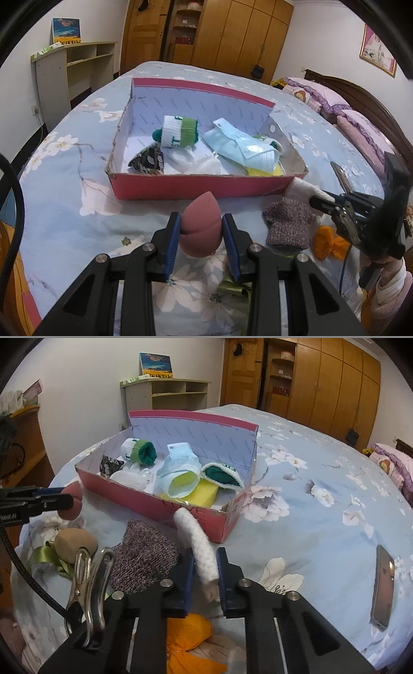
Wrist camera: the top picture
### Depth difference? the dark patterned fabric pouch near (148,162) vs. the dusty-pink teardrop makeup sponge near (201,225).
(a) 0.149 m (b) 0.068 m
b

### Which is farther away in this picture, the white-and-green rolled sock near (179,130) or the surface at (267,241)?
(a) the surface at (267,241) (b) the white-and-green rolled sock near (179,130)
b

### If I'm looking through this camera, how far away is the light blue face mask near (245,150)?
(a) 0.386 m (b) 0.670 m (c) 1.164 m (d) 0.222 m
d

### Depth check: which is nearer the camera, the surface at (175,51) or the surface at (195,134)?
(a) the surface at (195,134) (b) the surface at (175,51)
a

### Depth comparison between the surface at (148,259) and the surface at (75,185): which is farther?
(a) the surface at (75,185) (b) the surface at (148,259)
a

